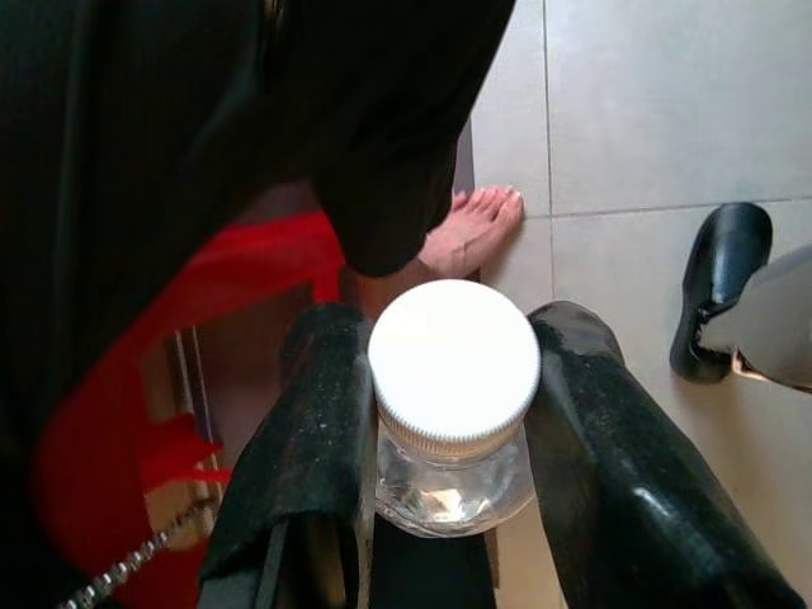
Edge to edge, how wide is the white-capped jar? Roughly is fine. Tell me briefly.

Best guess: 22 millimeters.

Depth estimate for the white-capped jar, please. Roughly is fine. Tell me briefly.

That's 80 millimeters.

